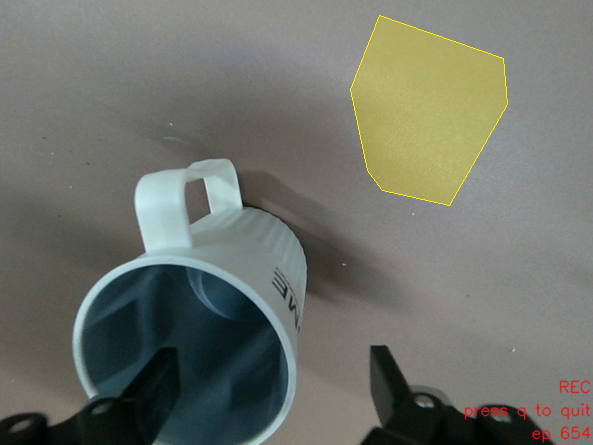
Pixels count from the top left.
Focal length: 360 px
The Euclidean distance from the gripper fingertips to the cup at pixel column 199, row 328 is 5 centimeters.
